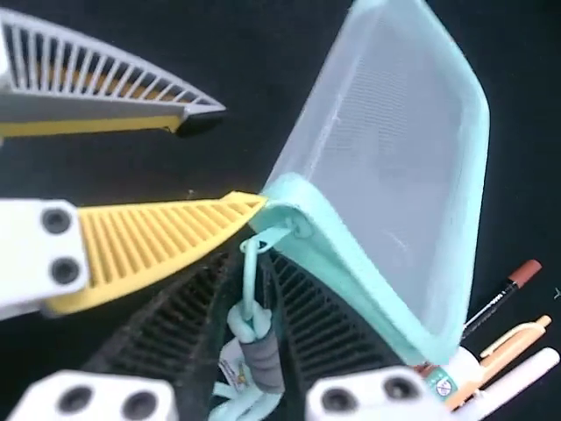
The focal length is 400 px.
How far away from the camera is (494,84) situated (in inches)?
11.92

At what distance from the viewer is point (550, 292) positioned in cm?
29.1

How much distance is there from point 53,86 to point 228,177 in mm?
158

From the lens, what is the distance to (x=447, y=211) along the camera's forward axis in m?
0.272

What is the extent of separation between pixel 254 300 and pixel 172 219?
0.034 metres

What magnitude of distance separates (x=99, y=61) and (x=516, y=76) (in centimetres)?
31.1

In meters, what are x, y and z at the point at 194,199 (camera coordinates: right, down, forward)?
(-0.051, -0.003, 0.250)

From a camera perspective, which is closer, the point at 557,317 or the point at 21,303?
the point at 21,303

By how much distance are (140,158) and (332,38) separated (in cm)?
15.6

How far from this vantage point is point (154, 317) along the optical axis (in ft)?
0.304

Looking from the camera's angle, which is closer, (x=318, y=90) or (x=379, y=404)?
(x=379, y=404)

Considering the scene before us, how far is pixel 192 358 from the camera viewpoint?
0.275ft

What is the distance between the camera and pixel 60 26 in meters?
0.244

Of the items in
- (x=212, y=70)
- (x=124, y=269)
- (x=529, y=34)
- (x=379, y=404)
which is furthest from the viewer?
(x=529, y=34)

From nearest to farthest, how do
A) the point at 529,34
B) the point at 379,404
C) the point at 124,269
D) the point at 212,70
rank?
the point at 379,404 < the point at 124,269 < the point at 212,70 < the point at 529,34

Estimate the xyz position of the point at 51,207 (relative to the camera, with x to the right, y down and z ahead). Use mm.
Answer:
(-46, 1, 82)

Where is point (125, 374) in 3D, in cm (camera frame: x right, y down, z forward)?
(-3.0, 3.3, 7.9)

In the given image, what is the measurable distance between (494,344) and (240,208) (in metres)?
0.237

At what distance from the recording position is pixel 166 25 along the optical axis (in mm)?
260

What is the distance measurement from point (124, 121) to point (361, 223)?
0.167m

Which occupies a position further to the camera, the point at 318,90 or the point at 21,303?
the point at 318,90

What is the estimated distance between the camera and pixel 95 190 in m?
0.240

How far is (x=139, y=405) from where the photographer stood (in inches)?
2.83
